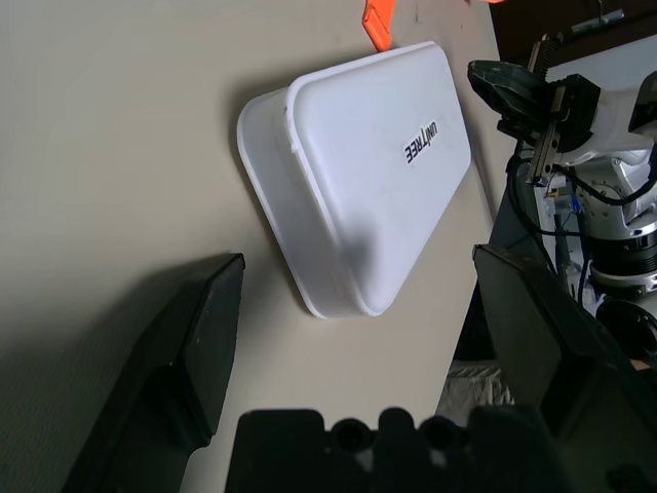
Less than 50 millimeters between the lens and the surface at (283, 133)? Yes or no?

No

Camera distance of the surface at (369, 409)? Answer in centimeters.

About 19.1 centimeters

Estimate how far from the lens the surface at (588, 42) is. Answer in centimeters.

About 200.5 centimeters

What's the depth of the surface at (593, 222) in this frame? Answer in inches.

About 16.3 inches

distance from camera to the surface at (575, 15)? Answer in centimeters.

About 194.0 centimeters

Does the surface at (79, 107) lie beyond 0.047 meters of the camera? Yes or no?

Yes

